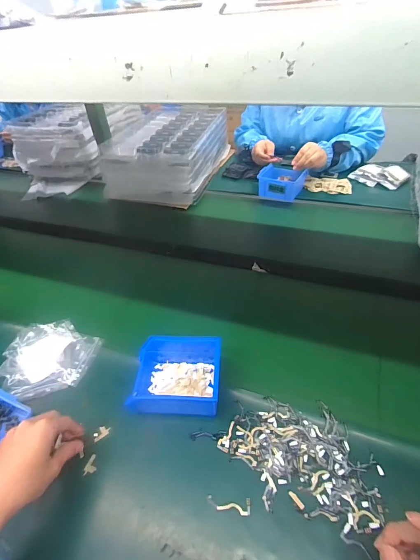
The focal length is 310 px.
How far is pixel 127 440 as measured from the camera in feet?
1.543

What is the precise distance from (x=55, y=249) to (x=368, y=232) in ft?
3.351

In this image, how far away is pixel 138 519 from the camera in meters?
0.401

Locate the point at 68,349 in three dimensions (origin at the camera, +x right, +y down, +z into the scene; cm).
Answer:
(-25.9, 12.8, 57.5)

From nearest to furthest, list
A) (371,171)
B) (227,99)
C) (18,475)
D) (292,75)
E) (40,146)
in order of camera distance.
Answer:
(292,75) < (227,99) < (18,475) < (371,171) < (40,146)

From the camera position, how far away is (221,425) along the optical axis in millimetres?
466

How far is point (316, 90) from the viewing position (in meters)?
0.207

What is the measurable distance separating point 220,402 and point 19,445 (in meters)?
0.269

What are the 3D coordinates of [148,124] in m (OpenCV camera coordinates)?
(-0.225, -0.563, 1.138)

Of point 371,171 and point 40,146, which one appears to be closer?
point 371,171

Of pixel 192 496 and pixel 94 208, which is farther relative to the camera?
pixel 94 208

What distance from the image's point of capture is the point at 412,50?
6.99 inches

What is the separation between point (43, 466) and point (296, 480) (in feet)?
1.028

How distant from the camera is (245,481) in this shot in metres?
0.414

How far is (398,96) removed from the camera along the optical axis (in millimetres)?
193

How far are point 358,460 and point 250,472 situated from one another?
145 mm

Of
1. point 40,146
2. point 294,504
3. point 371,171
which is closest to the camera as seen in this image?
point 294,504

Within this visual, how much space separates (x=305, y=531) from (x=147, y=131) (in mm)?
1143

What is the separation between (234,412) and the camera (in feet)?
1.567

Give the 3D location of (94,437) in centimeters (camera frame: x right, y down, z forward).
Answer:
(-17.2, 23.6, 46.9)

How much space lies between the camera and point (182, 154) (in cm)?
88.6

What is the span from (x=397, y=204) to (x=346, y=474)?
0.793 m

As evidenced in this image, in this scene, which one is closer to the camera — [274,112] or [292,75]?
[292,75]
